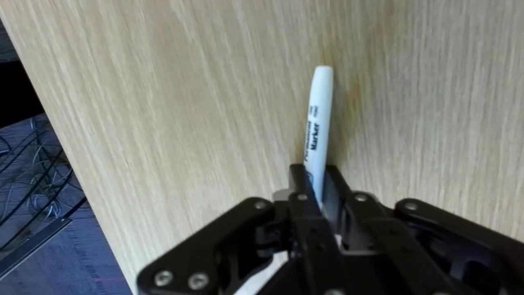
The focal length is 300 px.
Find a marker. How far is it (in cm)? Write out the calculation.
Pixel: (318, 132)
Opposite edges: (306, 135), (328, 137)
Size in pixels = √((328 − 306)² + (137 − 135)²) = 22 px
Real size ≈ 1.1 cm
Depth = focal length × real size / size in pixels = 300 × 1.1 / 22 = 15.0 cm
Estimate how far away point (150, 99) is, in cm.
17.3
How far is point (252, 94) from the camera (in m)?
0.165
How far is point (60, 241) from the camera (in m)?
1.272
